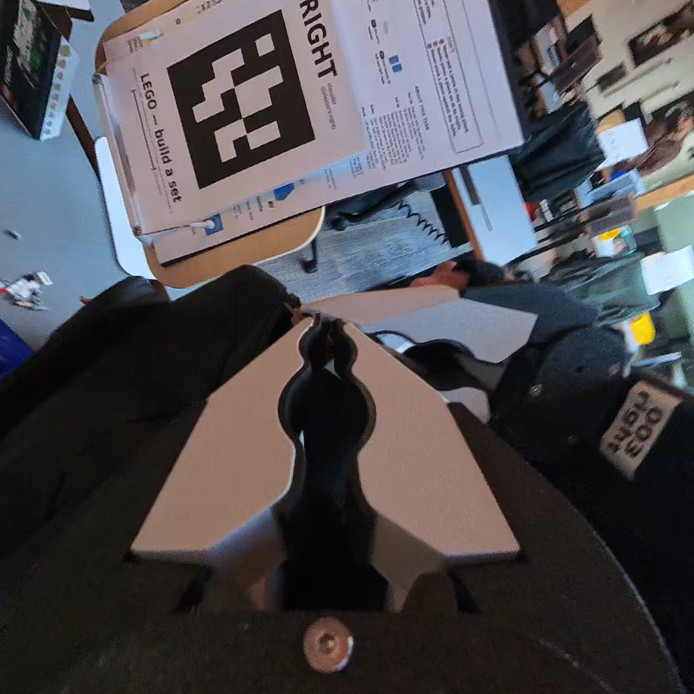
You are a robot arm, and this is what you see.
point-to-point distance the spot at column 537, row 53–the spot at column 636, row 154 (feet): 4
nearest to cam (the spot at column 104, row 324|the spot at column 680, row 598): spot at column 680, row 598
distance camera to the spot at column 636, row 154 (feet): 12
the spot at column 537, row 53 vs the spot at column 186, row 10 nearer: spot at column 186, row 10
